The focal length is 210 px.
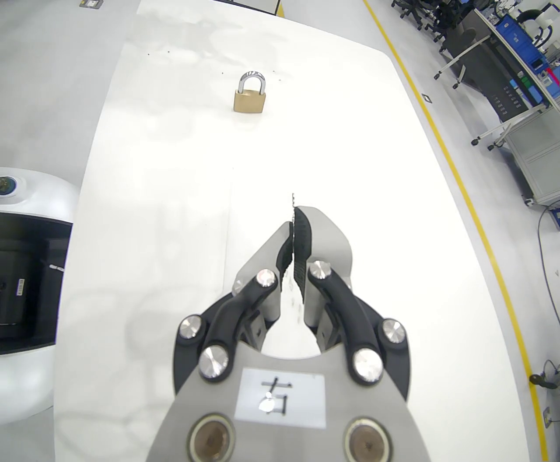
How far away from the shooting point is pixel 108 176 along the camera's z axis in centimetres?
23.4

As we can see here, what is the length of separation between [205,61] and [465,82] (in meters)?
4.125

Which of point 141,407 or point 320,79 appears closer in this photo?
point 141,407

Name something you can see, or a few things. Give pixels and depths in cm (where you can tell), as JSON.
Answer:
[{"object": "lock", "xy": [250, 94], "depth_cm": 30.1}, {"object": "key", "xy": [292, 202]}]

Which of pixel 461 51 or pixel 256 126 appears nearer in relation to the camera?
pixel 256 126

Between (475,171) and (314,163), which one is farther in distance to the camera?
(475,171)

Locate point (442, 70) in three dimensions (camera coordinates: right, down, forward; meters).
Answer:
(2.159, -1.963, 2.566)

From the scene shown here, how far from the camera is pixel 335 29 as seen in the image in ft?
7.217

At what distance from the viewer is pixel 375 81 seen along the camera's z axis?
0.469 m

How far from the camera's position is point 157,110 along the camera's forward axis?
0.931 feet

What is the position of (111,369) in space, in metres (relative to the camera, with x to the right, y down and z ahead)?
(-0.151, 0.135, 0.174)

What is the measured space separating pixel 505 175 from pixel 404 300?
3.036 meters

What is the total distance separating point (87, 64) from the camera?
1.068 metres

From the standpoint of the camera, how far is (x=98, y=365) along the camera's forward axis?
173 millimetres

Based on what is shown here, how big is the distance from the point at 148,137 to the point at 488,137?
351.9 centimetres

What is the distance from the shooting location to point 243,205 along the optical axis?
10.39 inches

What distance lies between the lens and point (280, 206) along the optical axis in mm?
277

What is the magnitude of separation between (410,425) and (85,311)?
259mm
